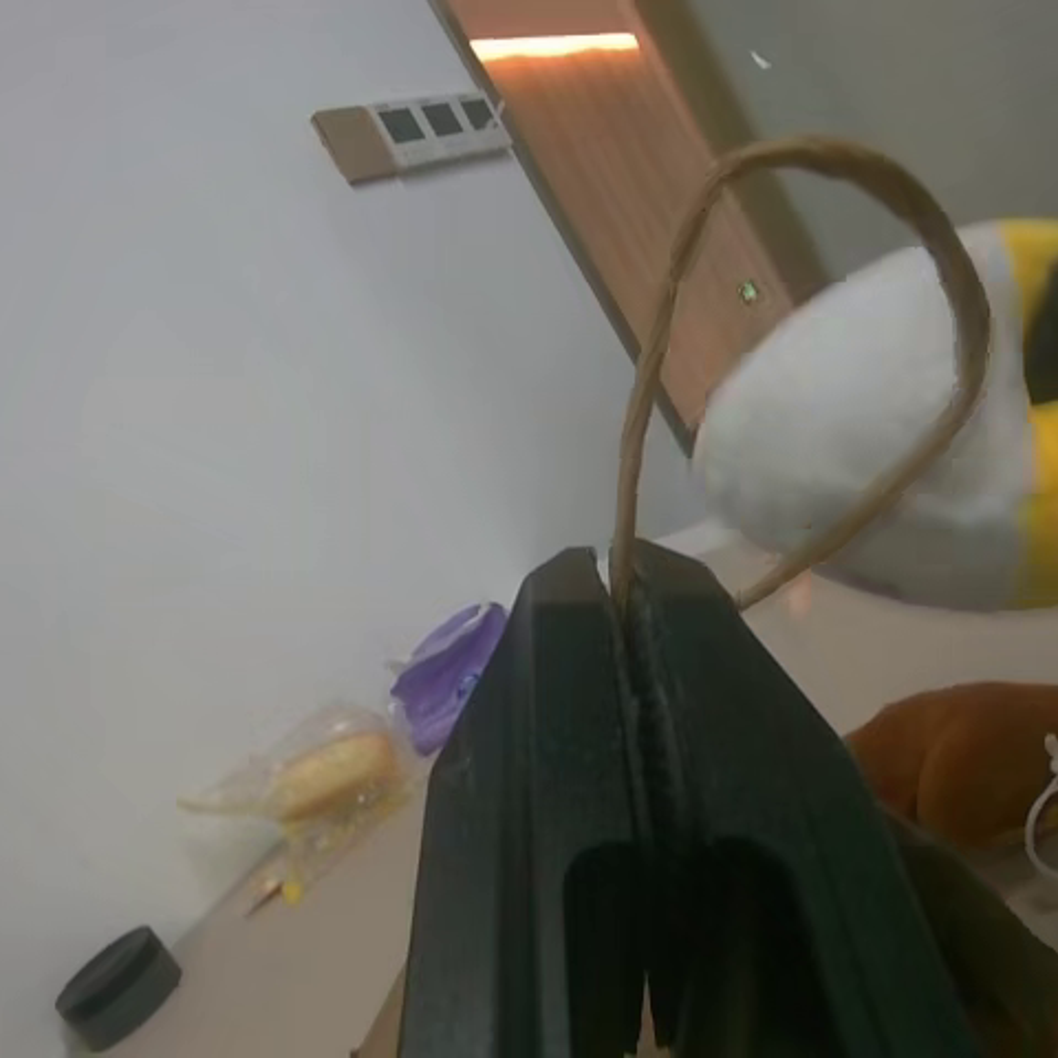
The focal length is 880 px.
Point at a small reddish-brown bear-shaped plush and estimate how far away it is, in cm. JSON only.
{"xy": [981, 752], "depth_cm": 28.5}
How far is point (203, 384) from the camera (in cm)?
80.6
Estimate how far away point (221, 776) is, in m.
0.700
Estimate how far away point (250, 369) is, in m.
0.836
